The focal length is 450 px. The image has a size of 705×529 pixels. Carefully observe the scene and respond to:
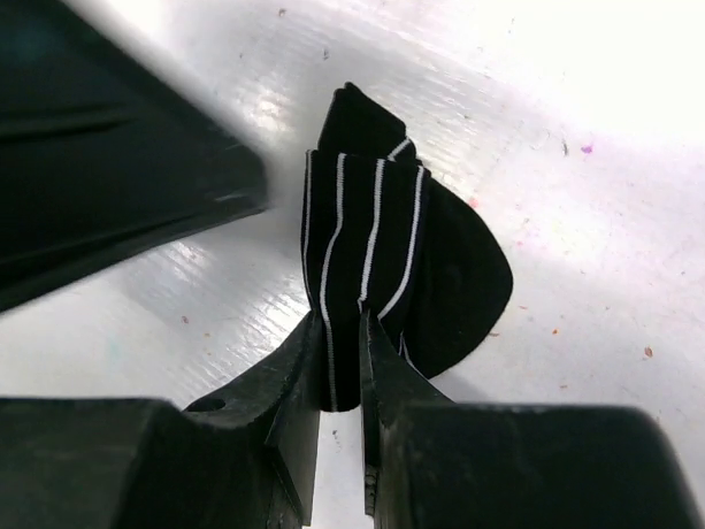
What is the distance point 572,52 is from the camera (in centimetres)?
14.7

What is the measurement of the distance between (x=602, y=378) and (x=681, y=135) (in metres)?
0.080

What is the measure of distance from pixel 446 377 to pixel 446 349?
0.039 ft

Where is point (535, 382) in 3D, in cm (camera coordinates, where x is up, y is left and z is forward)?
(-3.9, -6.0, 14.7)

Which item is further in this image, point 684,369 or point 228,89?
point 228,89

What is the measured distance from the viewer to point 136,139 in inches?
3.13

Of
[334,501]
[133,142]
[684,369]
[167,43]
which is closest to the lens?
[133,142]

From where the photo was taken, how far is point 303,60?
17.2 cm

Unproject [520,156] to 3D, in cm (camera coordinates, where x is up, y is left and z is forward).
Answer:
(3.6, -5.6, 15.1)

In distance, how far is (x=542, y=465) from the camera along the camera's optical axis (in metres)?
0.031

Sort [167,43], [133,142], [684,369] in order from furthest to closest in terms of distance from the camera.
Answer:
[167,43] > [684,369] > [133,142]

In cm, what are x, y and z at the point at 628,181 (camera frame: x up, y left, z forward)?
(2.7, -8.8, 14.2)

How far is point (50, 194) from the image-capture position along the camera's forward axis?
0.072 meters

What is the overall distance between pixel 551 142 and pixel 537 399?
0.085 m

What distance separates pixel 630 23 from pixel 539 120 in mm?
40

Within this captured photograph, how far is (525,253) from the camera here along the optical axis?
149mm

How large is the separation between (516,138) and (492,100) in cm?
1.6

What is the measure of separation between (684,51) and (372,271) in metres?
0.120

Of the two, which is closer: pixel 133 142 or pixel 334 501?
pixel 133 142

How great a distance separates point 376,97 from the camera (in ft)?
0.539

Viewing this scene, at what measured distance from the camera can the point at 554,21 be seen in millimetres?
149

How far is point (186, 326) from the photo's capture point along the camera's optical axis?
0.597ft
